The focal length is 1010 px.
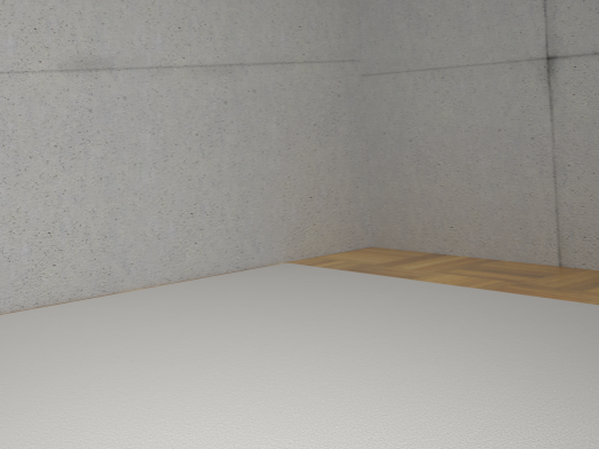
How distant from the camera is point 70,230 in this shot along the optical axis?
5.16 m

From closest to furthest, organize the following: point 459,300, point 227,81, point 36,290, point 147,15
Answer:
point 459,300
point 36,290
point 147,15
point 227,81

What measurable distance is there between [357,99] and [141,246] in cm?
180

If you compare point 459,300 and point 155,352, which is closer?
point 155,352

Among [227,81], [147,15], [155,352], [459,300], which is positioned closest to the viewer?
[155,352]

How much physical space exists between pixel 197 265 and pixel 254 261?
402 mm

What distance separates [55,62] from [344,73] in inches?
78.4

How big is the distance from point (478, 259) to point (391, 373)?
7.90ft

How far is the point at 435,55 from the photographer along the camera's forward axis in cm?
592

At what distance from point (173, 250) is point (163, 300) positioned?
1.81ft

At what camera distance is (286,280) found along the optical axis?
5484 mm

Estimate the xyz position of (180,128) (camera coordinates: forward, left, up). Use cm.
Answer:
(556, 66, 53)

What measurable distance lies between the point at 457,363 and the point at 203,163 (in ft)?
8.02

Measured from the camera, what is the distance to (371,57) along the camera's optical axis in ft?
20.7

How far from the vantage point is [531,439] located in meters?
2.84

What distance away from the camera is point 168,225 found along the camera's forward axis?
554cm

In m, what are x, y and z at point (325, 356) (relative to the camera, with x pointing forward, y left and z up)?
(3.81, -0.09, -0.48)

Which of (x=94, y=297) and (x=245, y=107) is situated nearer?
(x=94, y=297)

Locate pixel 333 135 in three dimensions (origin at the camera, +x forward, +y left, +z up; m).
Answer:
(6.29, -0.21, 0.55)

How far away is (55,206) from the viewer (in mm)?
5092

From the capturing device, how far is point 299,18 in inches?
239

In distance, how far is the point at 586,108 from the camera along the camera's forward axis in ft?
17.1

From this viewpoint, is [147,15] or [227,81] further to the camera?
[227,81]
